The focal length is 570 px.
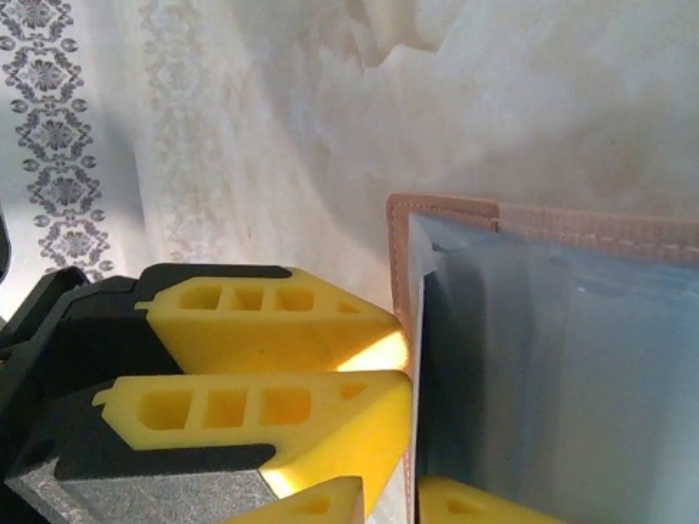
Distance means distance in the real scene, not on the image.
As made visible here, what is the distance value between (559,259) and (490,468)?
0.184 ft

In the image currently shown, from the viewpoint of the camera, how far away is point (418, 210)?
0.463ft

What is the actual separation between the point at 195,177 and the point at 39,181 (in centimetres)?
34.6

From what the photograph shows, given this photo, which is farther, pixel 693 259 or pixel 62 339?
pixel 62 339

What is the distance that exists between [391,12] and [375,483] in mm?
112

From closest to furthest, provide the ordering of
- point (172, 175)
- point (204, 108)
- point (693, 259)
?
point (693, 259)
point (204, 108)
point (172, 175)

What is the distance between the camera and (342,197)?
0.182 m

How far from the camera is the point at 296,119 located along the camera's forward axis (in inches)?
8.10

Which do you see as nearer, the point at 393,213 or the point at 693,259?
the point at 693,259

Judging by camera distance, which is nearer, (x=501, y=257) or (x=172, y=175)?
(x=501, y=257)

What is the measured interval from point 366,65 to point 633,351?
0.343 ft

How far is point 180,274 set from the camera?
0.504 ft

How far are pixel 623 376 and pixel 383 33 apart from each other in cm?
10.2

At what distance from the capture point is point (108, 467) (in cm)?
10.0

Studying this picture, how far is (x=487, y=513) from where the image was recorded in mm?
74

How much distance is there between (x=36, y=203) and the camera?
0.624m

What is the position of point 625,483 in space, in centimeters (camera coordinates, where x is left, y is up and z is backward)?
(-4.8, -3.8, -9.3)

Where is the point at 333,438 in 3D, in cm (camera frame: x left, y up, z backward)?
(0.3, -3.4, -10.7)

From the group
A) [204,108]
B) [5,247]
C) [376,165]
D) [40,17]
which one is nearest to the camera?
[5,247]

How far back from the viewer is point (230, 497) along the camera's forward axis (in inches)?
4.00

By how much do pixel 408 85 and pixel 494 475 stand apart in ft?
0.314

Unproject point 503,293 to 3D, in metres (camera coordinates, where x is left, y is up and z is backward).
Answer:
(-0.032, -0.007, -0.116)

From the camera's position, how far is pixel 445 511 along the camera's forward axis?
0.074 meters
